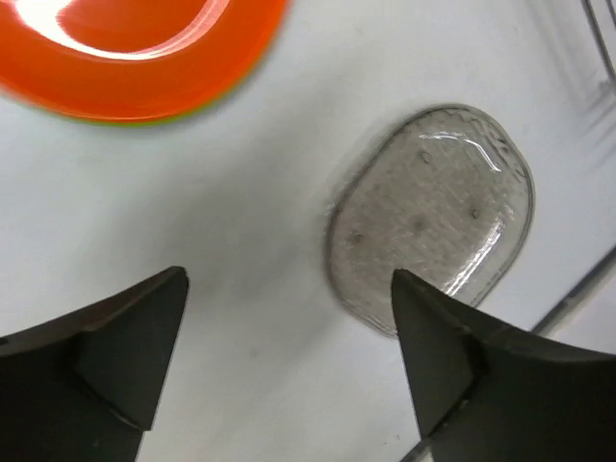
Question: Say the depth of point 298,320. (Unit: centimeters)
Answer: The camera is 25.3 centimeters from point 298,320.

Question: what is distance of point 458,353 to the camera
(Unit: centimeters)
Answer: About 8.4 centimeters.

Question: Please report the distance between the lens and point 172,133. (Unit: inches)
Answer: The depth is 7.4 inches.

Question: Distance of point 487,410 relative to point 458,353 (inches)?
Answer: Just about 0.6 inches.

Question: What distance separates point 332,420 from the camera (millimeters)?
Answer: Looks like 297 millimeters.

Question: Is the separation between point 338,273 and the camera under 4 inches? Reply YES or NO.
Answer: NO

